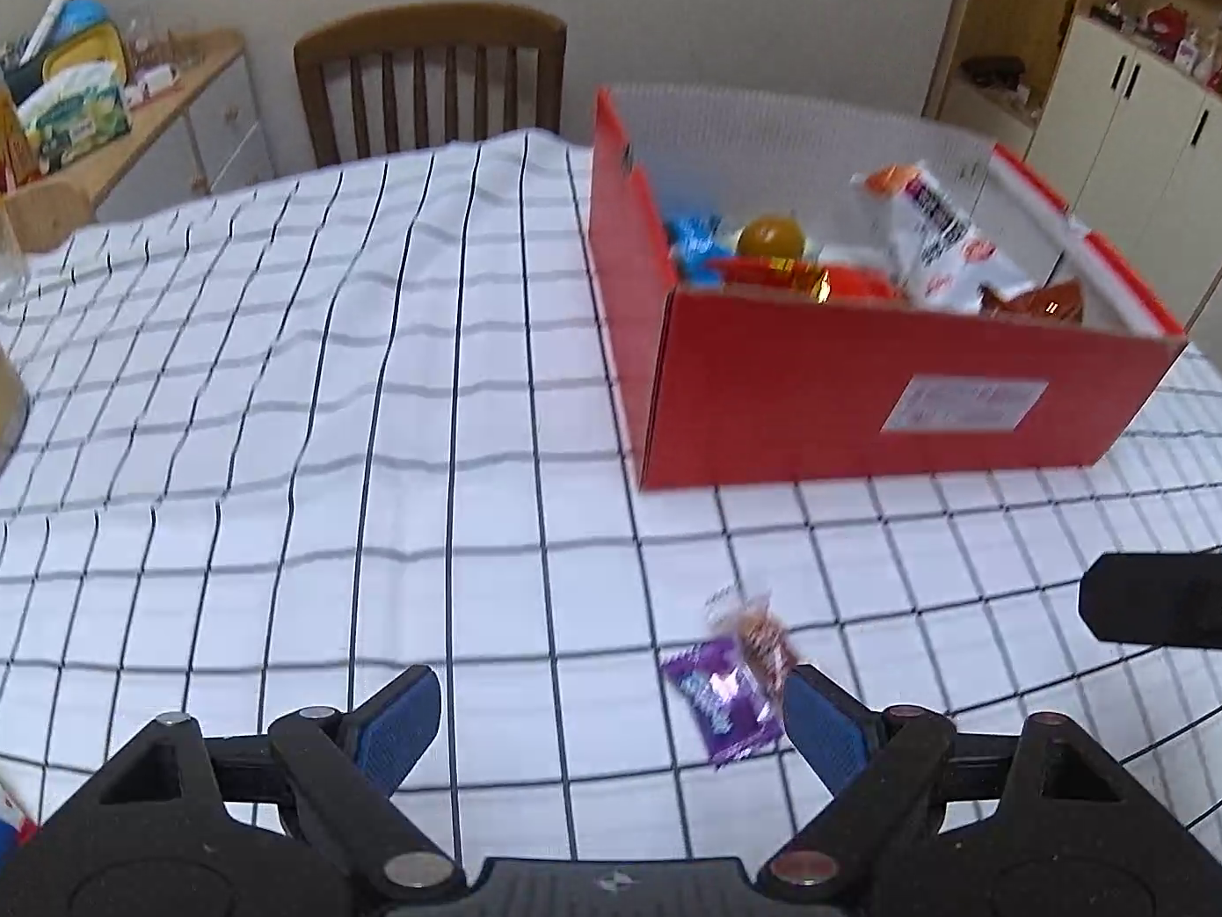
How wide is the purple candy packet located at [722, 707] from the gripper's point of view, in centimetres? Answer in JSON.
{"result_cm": 2.5}
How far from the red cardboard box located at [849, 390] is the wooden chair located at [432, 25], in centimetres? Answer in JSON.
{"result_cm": 96.7}
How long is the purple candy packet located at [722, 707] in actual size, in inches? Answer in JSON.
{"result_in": 1.7}
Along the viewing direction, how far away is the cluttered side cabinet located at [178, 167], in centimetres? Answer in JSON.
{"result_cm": 57.6}
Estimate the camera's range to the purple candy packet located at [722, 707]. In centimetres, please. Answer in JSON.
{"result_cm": 22.3}
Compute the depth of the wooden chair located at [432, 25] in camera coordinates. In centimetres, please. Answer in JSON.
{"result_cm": 77.5}
